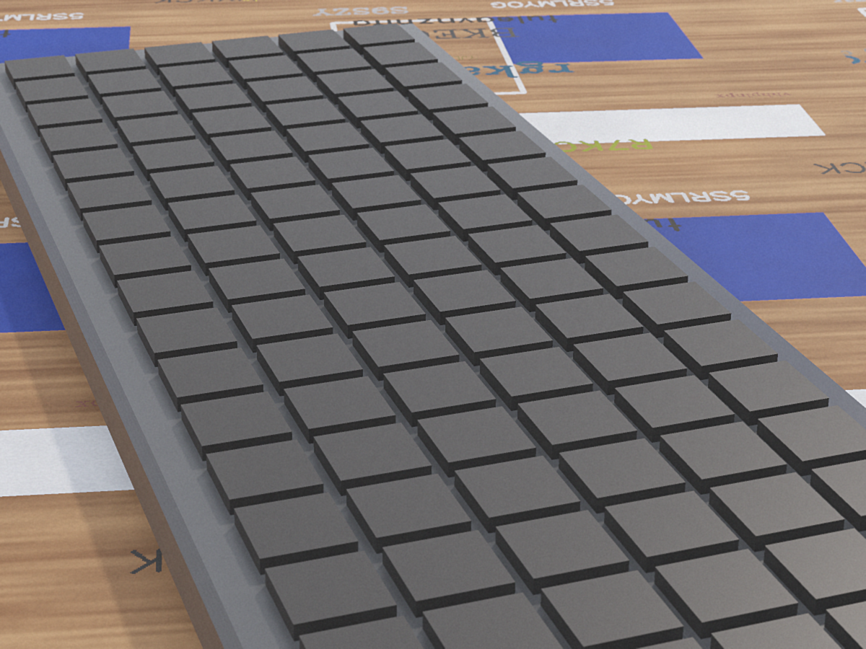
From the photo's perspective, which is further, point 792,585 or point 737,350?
point 737,350

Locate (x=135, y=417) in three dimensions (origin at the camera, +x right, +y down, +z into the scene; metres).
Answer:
(-0.053, 0.017, 0.353)

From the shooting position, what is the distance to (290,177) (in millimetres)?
452

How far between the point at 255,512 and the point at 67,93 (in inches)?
8.55

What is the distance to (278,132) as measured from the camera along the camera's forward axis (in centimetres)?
48.8

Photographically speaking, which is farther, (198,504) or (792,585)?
(198,504)

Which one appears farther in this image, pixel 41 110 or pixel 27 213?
pixel 41 110

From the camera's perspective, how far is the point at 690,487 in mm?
331

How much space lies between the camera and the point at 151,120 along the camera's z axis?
19.14 inches

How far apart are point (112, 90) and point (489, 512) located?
22.9 centimetres

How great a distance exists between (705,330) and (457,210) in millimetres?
77

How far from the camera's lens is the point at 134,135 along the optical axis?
476 millimetres

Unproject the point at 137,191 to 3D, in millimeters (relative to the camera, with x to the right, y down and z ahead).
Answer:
(-67, -30, 443)

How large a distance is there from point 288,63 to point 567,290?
0.526 feet

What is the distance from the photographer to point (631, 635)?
11.29 inches

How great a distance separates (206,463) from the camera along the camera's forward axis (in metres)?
0.338

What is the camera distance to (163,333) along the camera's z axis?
0.377m
